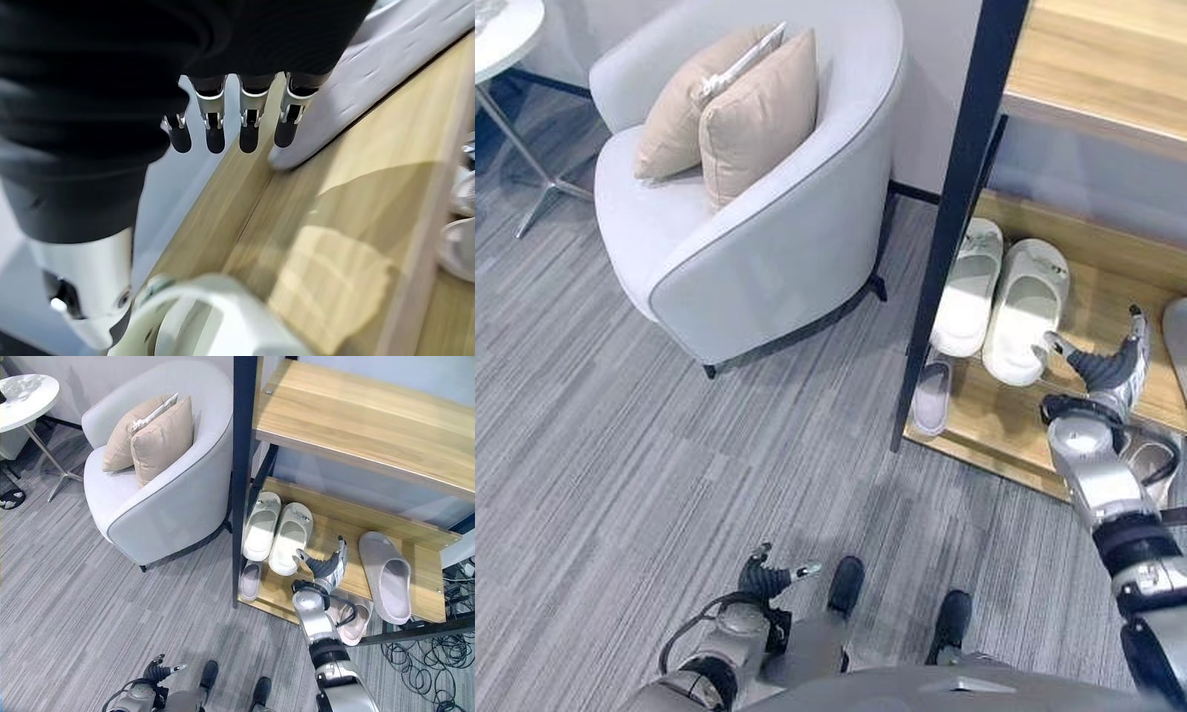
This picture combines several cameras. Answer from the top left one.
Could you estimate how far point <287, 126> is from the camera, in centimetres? Around 14.8 centimetres
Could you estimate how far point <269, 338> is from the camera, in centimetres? Around 12.9 centimetres
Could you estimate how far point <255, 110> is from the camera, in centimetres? Around 14.6 centimetres
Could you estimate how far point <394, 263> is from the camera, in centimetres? Around 11.8 centimetres
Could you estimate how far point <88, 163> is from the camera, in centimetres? Around 5.0 centimetres
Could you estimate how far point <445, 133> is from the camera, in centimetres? Around 13.9 centimetres
